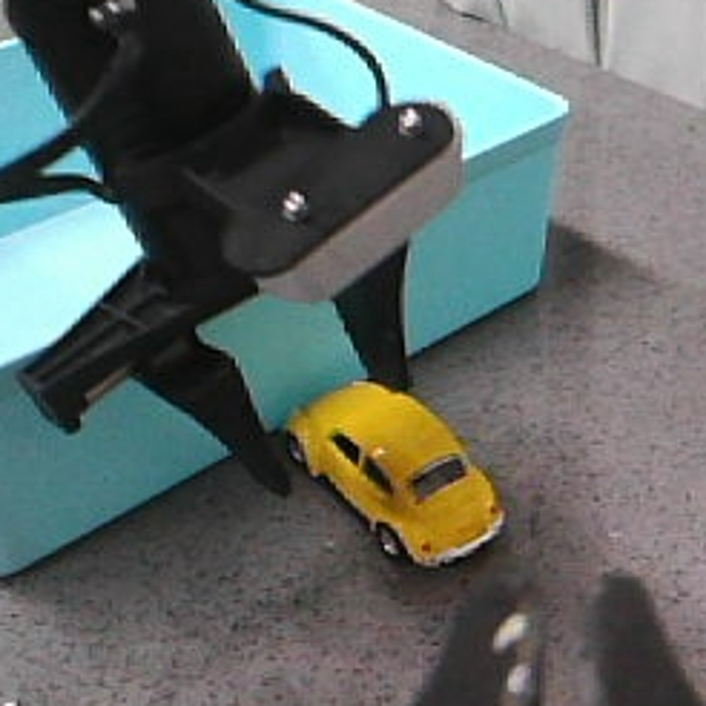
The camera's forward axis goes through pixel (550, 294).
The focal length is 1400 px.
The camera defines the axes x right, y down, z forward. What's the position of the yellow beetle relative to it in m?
(-0.070, 0.056, 0.550)
